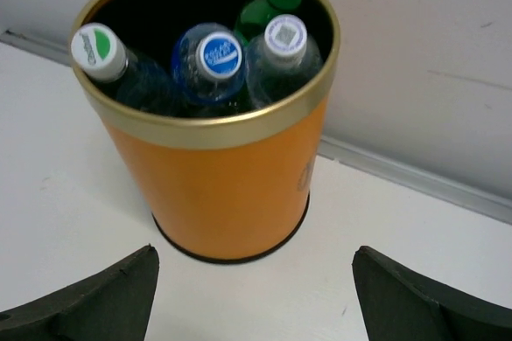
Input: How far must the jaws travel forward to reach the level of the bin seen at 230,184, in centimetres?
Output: 13 centimetres
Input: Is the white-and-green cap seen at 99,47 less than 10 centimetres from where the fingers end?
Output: no
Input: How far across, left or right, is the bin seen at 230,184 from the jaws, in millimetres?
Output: 23 millimetres left
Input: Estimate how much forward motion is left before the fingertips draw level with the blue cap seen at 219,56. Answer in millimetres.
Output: 150 millimetres
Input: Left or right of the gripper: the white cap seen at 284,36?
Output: right
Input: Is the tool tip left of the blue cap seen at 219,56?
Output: no
